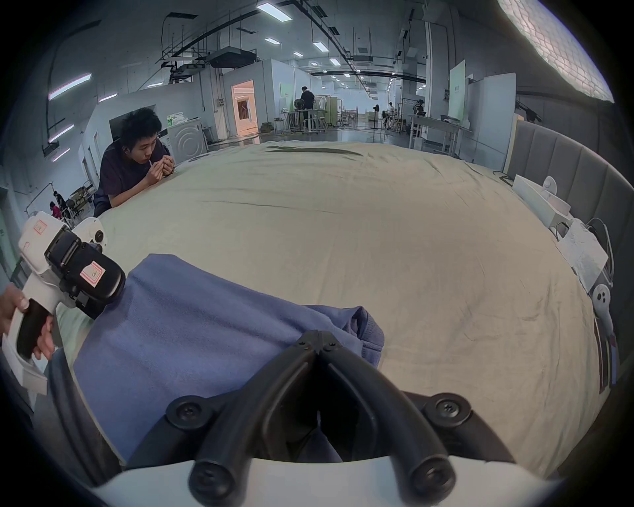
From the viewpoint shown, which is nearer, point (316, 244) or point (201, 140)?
point (316, 244)

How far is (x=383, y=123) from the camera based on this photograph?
5.035 metres

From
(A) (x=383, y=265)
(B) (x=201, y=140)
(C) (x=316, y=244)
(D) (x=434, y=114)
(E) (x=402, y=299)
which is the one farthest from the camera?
(D) (x=434, y=114)

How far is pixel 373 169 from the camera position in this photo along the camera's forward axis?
1.458 ft

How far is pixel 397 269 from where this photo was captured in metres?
0.188

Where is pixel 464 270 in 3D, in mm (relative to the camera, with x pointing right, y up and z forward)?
(177, -20, 180)

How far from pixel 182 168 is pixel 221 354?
1.012 metres

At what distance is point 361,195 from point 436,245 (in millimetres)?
161

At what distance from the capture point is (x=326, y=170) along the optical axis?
0.436 metres

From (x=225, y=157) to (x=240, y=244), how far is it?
2.368ft

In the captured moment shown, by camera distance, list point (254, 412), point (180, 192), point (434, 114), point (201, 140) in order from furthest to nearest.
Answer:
point (434, 114), point (201, 140), point (180, 192), point (254, 412)

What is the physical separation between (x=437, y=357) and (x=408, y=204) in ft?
0.840

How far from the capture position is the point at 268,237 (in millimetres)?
235

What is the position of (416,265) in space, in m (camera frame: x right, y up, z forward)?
(0.111, -0.013, 0.190)

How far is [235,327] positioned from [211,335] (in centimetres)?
2.1

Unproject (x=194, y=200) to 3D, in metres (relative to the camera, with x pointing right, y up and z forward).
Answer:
(-0.273, 0.118, 0.352)

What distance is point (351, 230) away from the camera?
0.792ft

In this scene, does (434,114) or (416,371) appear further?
(434,114)

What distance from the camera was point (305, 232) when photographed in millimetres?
240

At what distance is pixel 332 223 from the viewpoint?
255 mm

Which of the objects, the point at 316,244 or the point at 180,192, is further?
the point at 180,192

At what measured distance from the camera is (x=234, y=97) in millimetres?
5056
